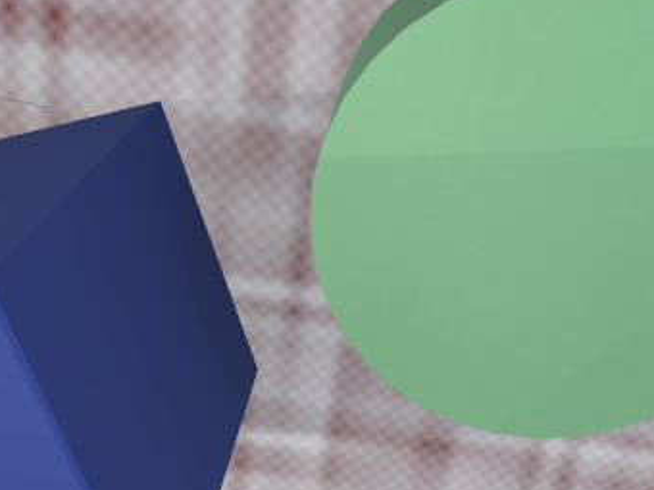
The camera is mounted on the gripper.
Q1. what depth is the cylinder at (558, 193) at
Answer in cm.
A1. 10.0 cm.

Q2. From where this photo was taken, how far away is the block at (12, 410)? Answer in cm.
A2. 8.3 cm.

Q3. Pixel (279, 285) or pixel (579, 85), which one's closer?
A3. Pixel (579, 85).

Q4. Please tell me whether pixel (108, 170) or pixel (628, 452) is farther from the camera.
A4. Pixel (628, 452).

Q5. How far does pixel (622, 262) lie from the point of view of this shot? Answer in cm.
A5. 10.2 cm.

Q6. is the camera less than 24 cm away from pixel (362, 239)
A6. Yes.

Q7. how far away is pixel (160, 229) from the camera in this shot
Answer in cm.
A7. 11.8 cm.

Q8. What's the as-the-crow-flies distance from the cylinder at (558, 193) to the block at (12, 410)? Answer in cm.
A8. 5.8 cm.

